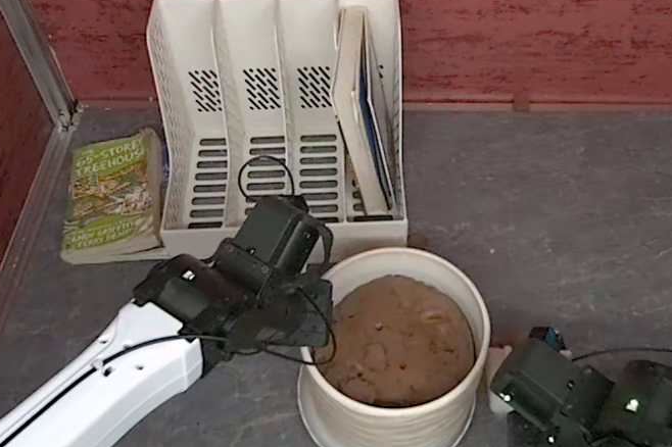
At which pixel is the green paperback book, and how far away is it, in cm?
(113, 197), 106.5 cm
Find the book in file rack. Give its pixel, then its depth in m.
(361, 85), 0.916 m
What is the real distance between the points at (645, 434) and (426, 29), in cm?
74.4
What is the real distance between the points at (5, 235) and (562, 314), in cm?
82.5
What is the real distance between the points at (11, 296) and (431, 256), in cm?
61.8
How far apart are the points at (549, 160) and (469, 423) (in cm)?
46.1
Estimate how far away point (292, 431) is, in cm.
89.2
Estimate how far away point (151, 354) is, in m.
0.507
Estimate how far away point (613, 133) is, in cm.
121.4
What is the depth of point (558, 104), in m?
1.275
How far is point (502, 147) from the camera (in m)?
1.187
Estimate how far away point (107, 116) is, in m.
1.225
